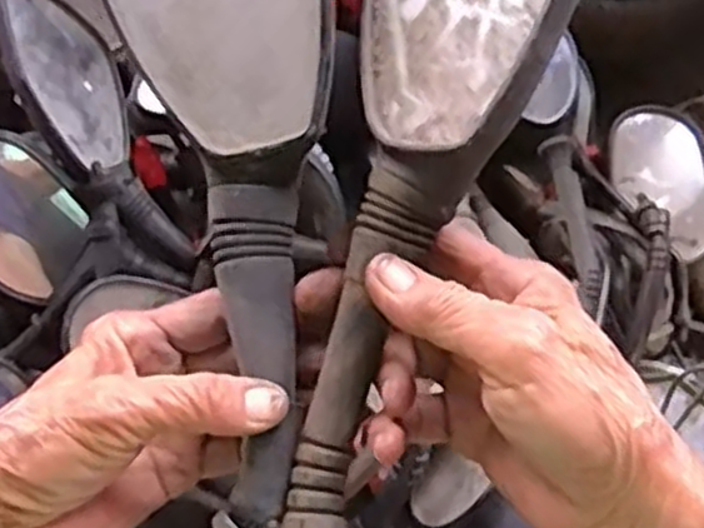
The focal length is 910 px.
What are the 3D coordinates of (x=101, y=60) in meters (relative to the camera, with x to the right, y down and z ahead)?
(-0.183, -0.147, 0.678)

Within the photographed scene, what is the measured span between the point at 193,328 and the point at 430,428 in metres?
0.097

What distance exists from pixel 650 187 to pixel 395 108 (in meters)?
0.495

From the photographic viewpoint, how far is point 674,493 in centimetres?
26.9

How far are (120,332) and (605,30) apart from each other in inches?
22.43

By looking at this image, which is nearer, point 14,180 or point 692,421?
point 692,421

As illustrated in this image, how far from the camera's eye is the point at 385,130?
1.045ft

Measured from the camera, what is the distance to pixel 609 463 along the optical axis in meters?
0.273

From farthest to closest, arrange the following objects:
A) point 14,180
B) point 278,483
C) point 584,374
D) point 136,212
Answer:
point 14,180 > point 136,212 > point 278,483 > point 584,374

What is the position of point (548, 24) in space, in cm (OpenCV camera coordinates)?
(6.1, -7.4, 29.0)

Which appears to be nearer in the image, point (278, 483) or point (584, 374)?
point (584, 374)

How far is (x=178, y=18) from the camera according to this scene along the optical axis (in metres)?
0.338

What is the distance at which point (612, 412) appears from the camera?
27.4cm

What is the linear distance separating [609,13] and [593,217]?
0.581 feet

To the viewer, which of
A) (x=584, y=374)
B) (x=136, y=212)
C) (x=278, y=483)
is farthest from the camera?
(x=136, y=212)

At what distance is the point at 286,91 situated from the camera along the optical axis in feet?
1.066

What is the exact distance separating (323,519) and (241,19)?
180 mm

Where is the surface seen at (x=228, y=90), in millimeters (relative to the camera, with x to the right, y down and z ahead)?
(-45, -62, 333)

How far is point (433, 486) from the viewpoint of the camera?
2.055 ft

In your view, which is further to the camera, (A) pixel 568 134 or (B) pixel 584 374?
(A) pixel 568 134

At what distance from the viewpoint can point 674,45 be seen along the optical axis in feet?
2.599

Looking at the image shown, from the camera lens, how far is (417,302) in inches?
11.88

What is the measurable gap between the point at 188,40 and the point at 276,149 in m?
0.053
